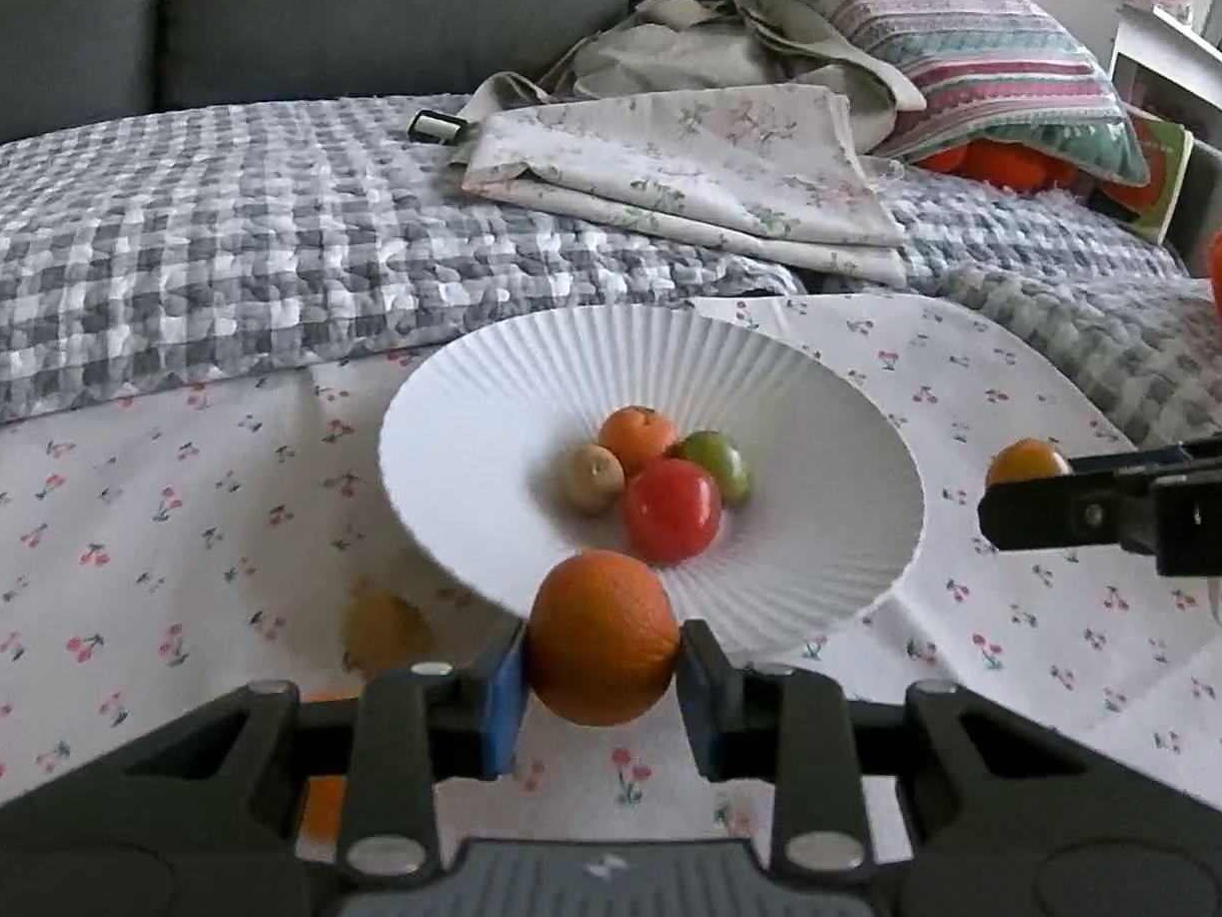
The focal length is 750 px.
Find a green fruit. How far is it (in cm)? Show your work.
Pixel: (721, 460)
Endpoints: (686, 437), (750, 491)
Span in pixels = sqrt((750 - 686)**2 + (491 - 437)**2) = 84 px
Actual span ~ 3.4 cm
Distance = focal length * actual span / span in pixels = 750 * 3.4 / 84 = 30.4 cm
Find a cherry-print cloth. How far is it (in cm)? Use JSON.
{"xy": [115, 540], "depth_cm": 26.5}
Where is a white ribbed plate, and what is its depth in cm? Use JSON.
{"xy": [816, 409], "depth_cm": 33.3}
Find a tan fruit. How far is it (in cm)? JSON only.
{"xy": [592, 480], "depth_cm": 29.2}
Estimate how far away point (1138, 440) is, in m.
0.35
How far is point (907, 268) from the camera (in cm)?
49.7
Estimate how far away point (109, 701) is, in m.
0.21
